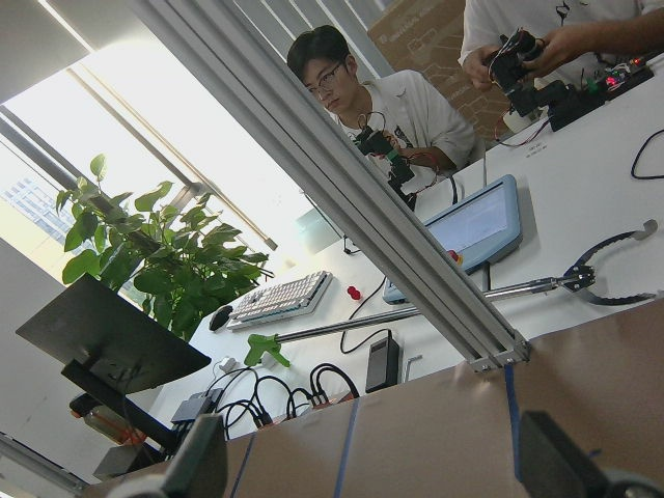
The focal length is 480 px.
sensor-to-point at (183, 266) distance (cm) ... 299.5
d(the point at (487, 25), the point at (504, 420)) (cm) ... 114.0
range the point at (565, 132) to the point at (546, 120) (cm) ... 9.9
measured distance the point at (183, 266) to the point at (222, 407) (cm) ... 199.1
farther item, the point at (487, 25) vs the point at (588, 231) ... point at (487, 25)
